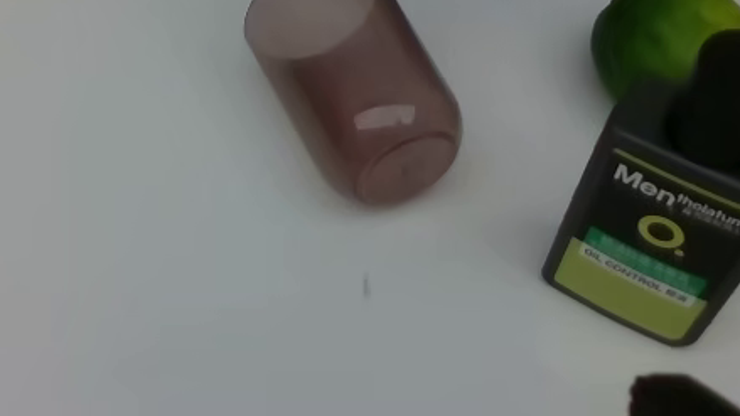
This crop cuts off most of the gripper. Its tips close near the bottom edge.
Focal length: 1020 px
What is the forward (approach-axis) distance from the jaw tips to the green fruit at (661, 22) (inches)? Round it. 13 inches
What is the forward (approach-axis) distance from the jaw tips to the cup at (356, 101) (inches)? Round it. 11 inches
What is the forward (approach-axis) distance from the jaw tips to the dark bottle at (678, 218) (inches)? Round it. 8 inches
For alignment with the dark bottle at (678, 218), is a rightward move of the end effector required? yes
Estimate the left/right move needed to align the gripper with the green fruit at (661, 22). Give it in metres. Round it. 0.16 metres to the right
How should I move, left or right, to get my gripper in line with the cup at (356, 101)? right
